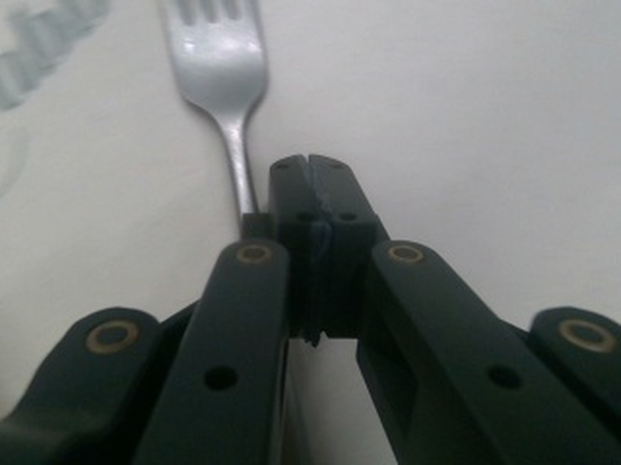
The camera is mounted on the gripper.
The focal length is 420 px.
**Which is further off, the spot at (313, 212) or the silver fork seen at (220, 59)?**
the silver fork seen at (220, 59)

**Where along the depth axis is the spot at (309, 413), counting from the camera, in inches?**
4.3 inches

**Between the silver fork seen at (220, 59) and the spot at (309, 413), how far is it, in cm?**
9.5 centimetres

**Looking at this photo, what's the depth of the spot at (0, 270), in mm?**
97 millimetres

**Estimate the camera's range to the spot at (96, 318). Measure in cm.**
6.4 centimetres

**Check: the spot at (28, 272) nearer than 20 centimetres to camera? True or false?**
true

